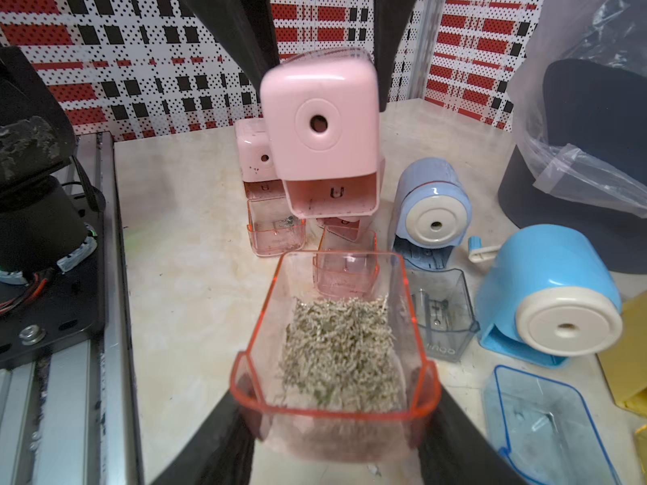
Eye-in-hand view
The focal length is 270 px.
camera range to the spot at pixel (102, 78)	43.5 cm.
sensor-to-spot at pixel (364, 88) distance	11.1 cm.
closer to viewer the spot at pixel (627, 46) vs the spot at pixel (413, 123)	The spot at pixel (627, 46).
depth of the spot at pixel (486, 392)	18.7 cm.
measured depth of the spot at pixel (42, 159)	19.0 cm.
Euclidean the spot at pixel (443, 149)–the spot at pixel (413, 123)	13.8 cm.
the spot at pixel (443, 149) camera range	49.5 cm.
